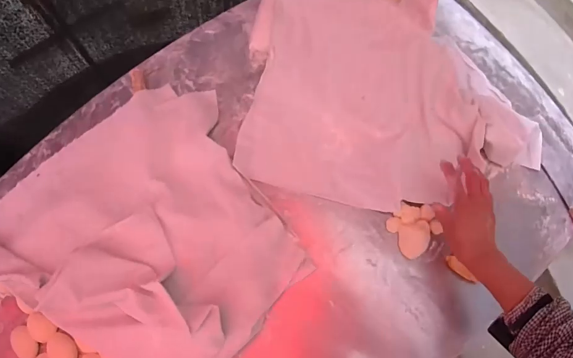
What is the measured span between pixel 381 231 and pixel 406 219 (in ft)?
0.152

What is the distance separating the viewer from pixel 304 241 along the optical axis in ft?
2.003

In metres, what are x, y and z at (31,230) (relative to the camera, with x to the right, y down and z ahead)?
(-0.490, 0.087, 0.605)

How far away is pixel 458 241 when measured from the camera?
46.8 centimetres

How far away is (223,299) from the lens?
1.798ft

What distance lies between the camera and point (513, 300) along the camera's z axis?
15.83 inches

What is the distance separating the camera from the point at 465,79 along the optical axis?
66.8cm

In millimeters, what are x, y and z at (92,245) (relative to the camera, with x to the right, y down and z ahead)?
(-331, 107, 580)

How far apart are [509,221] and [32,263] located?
34.26 inches

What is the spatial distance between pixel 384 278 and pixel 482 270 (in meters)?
0.169

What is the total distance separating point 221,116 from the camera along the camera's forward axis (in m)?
0.680

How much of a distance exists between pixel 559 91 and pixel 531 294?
1.190 metres

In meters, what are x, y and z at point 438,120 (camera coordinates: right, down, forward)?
(0.240, -0.096, 0.561)

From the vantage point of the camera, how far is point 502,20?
4.156 feet

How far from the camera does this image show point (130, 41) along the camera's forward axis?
114.0 centimetres

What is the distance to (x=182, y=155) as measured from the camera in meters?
0.643

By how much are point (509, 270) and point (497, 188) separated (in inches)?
8.70

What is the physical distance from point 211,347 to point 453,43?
0.721m
